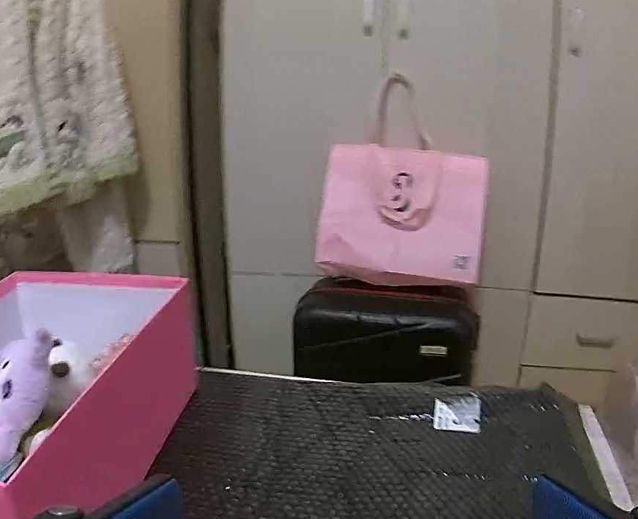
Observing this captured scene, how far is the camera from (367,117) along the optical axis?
3.654ft

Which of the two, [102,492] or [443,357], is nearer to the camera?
[102,492]

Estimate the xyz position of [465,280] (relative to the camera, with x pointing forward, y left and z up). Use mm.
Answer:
(1006, -274, -35)

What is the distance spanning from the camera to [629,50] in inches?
38.11

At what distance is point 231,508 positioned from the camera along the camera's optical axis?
0.36 meters

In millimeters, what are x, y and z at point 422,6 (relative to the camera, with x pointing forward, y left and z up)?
(1028, -198, 525)

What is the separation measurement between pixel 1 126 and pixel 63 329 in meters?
0.66

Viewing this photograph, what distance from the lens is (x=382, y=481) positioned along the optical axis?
38.3 cm

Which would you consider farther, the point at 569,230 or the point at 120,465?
the point at 569,230

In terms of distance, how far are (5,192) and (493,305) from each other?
106.3 cm

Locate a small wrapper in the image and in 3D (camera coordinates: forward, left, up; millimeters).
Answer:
[457,416], at (454, -121, -134)

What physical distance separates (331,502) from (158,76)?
3.845ft

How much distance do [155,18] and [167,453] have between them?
114.1 centimetres

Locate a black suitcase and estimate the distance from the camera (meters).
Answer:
[386,322], 1.006 meters

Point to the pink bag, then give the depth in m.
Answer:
(401, 219), 1.043 m

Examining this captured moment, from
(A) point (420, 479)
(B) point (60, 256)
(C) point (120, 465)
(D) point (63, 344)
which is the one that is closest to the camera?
(C) point (120, 465)

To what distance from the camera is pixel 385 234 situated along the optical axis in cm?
104.6

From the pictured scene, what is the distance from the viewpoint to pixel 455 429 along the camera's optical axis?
43.9 centimetres

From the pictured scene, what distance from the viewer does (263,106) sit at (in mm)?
1143

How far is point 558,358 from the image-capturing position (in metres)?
1.20
